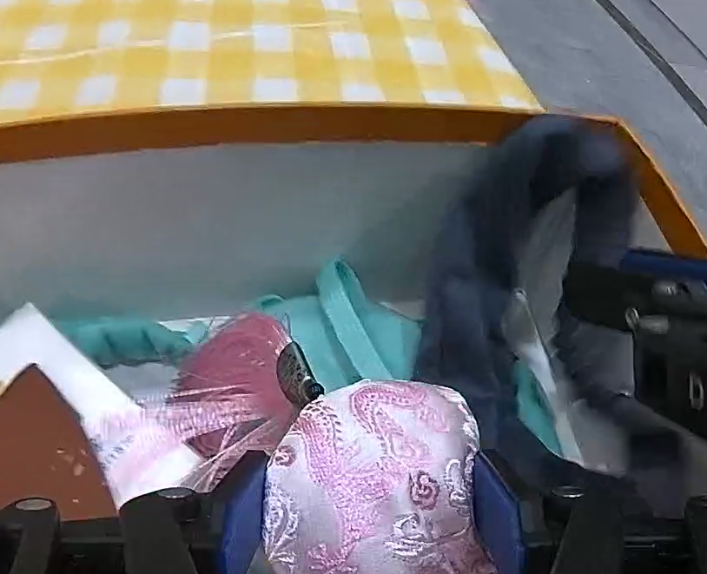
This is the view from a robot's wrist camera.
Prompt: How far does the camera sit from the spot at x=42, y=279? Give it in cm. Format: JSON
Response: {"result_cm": 22.8}

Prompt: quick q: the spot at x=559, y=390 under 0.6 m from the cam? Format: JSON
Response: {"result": true}

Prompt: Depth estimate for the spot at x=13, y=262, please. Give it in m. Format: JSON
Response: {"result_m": 0.218}

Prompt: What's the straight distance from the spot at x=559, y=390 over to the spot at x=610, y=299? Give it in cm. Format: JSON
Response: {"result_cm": 10.0}

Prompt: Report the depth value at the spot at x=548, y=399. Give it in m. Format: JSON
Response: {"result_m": 0.253}

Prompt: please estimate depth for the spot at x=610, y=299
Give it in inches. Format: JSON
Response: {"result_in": 6.5}

